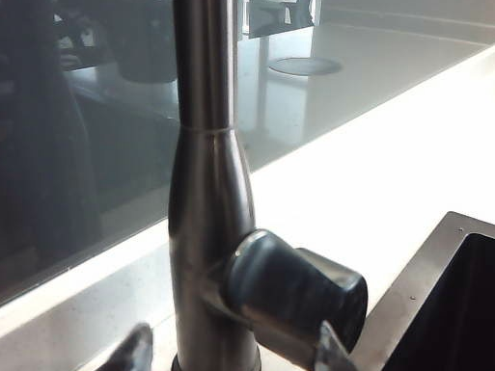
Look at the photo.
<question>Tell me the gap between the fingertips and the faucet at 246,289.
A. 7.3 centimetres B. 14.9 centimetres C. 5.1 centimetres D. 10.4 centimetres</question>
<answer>A</answer>
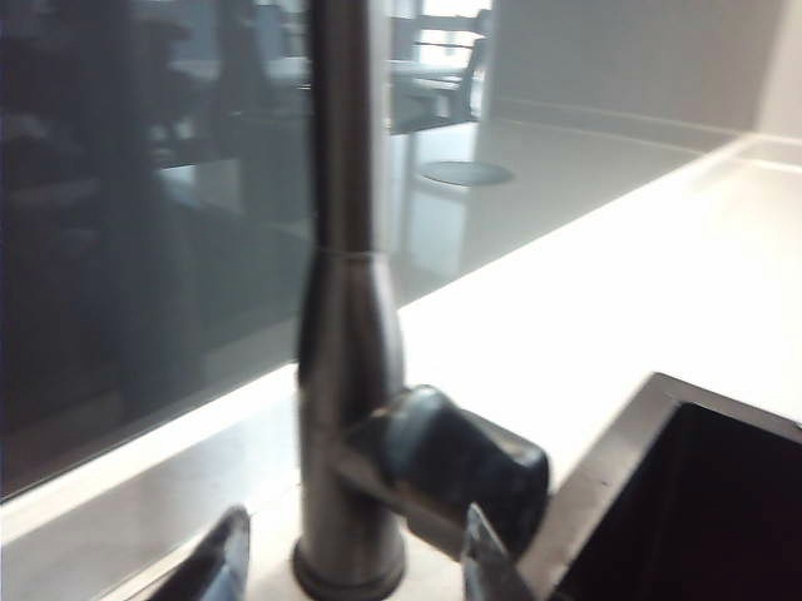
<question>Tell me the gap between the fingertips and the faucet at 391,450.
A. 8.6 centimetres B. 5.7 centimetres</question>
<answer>A</answer>
